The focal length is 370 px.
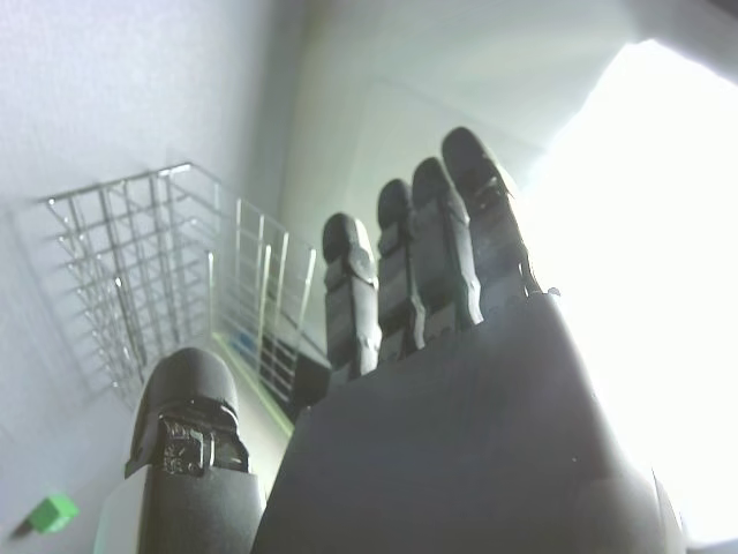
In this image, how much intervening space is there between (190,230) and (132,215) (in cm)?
6.2

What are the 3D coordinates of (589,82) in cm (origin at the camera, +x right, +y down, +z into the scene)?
(17.3, -17.7, 32.1)

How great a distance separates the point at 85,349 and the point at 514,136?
0.449m

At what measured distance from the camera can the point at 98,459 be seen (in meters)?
0.437

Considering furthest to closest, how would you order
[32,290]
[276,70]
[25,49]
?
[276,70], [32,290], [25,49]

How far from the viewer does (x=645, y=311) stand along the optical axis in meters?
0.383

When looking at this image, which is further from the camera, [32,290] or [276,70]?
[276,70]

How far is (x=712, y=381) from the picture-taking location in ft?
1.270

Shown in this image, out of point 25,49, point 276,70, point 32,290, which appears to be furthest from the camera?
point 276,70

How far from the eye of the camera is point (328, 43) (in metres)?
0.389

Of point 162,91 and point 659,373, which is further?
point 659,373

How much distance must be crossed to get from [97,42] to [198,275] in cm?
22.6

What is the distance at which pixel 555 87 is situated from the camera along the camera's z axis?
333 mm

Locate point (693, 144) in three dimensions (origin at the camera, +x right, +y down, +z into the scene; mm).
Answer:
(254, -119, 308)

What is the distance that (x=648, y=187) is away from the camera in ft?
1.098

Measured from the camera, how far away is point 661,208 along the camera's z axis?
13.30 inches

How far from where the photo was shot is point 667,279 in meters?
0.362

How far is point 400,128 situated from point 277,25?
0.149 metres

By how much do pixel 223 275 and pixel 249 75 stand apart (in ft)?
0.704

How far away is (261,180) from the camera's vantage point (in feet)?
1.427

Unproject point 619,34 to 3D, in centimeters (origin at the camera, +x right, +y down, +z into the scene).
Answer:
(18.7, -20.7, 30.0)

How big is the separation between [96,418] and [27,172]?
0.283 m

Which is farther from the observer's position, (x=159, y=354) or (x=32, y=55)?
(x=159, y=354)
